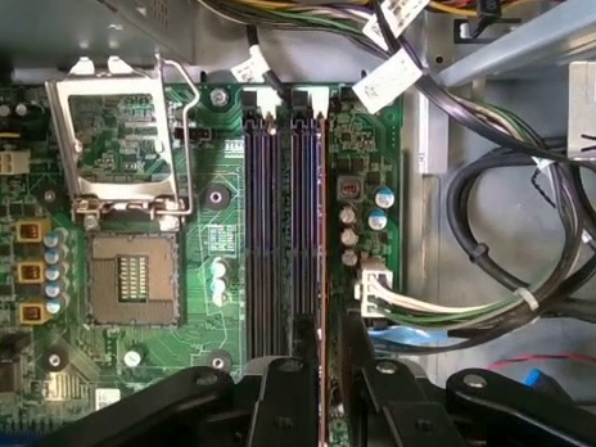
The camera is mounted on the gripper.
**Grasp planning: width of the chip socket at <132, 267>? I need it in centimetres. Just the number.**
3.9

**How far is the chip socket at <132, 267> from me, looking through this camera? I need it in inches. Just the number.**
8.9

